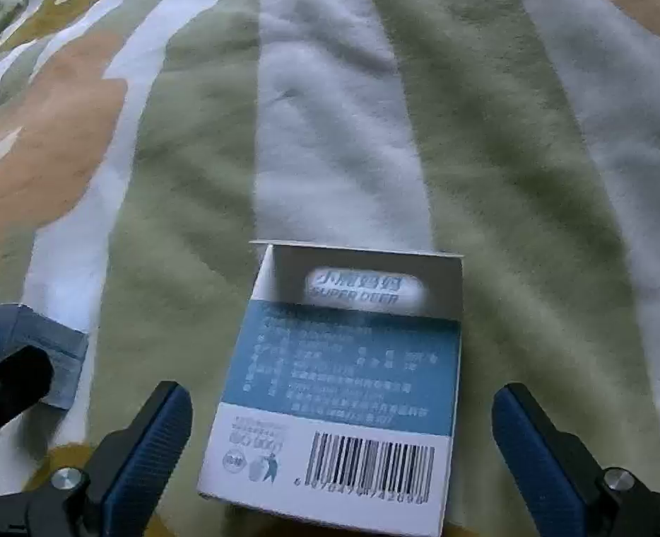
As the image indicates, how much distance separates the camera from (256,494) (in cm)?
10.5

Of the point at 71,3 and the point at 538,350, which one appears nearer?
the point at 538,350

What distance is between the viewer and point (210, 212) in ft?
0.60

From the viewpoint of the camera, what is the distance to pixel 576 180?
0.14 meters

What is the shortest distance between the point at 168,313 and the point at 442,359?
10.7cm

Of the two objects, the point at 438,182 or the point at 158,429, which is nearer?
the point at 158,429

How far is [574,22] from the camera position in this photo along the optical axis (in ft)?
0.49

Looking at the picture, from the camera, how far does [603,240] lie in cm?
13.4

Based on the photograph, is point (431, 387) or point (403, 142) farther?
point (403, 142)

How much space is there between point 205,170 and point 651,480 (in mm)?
217

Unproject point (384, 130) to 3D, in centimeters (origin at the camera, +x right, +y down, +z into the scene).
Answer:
(2.3, -6.0, 18.1)

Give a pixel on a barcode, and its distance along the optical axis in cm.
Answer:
[369,466], 10.5 cm

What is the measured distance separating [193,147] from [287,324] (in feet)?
0.38

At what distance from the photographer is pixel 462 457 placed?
4.91 inches

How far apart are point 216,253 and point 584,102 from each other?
0.539 ft

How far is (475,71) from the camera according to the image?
169mm

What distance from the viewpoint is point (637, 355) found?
117 mm

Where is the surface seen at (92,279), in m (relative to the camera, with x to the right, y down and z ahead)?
(-0.112, 0.005, 0.182)
